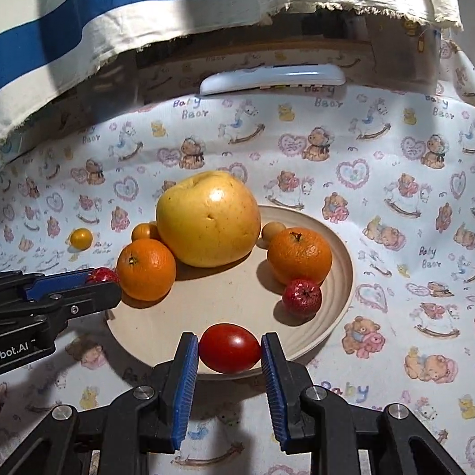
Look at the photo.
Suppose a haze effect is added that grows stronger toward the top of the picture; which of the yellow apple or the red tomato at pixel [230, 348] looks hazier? the yellow apple
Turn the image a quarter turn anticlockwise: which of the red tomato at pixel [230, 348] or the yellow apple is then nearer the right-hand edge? the red tomato
